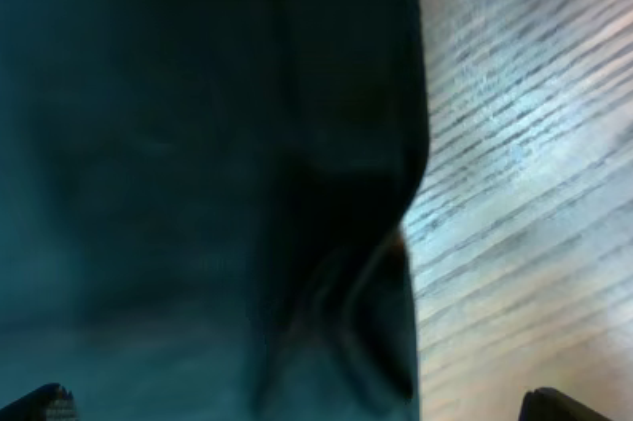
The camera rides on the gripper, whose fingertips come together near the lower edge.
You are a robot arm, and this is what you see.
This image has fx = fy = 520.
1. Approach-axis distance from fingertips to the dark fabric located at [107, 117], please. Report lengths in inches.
1.1 in
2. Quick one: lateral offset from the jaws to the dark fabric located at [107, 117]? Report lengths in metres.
0.037 m to the left
